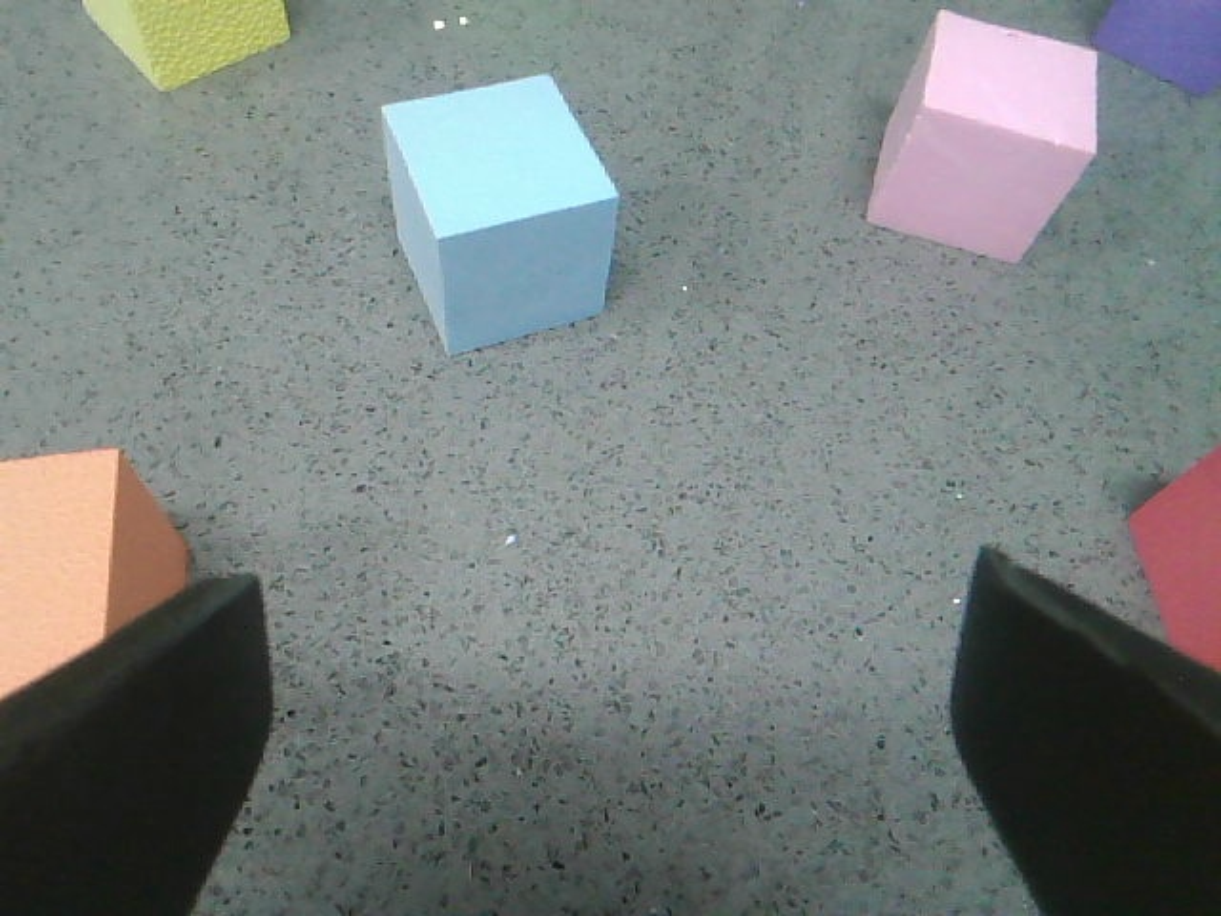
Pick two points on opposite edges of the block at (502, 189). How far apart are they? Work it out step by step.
True size ~ 8.2 cm
Opposite edges: (482, 88), (531, 331)
Size in pixels = sqrt((531 - 482)**2 + (331 - 88)**2) = 248 px
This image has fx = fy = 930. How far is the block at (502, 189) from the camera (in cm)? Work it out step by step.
Distance from the camera = focal length * true size / size in pixels = 930 * 8.2 / 248 = 30.7 cm
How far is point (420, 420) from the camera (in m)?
0.31
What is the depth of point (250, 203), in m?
0.36
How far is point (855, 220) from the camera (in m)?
0.38
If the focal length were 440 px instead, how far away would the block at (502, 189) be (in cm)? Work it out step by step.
Distance from the camera = focal length * true size / size in pixels = 440 * 8.2 / 248 = 14.5 cm
